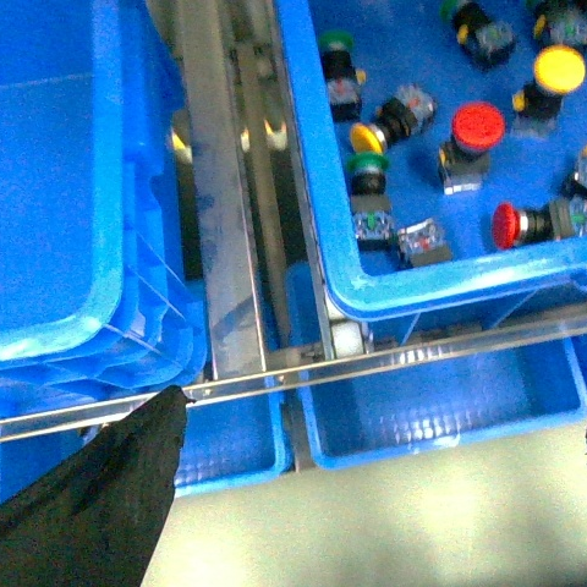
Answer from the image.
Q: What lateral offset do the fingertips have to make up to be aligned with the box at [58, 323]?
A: 12.6 cm to the left or so.
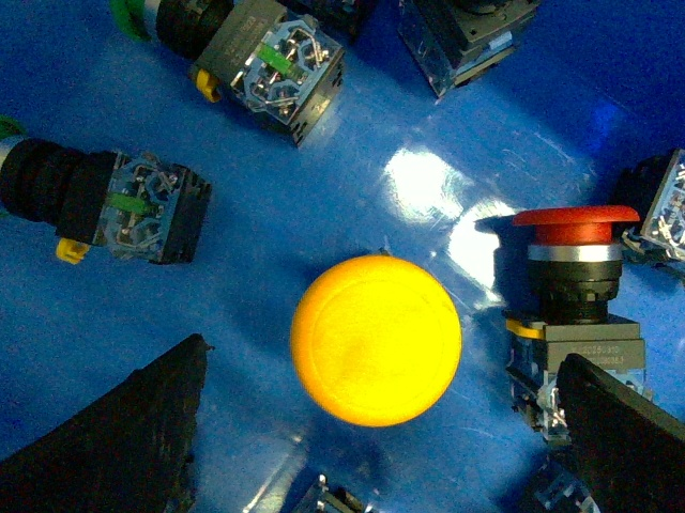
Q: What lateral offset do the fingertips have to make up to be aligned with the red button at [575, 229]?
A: 6.4 cm to the right or so.
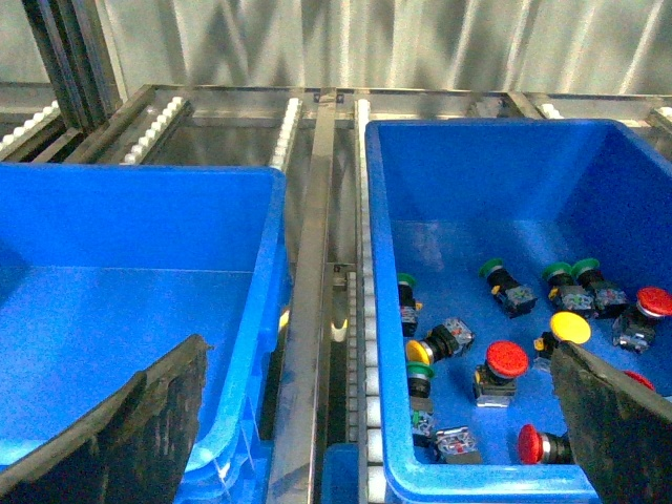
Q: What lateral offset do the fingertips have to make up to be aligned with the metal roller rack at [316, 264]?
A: 3.3 cm to the left or so.
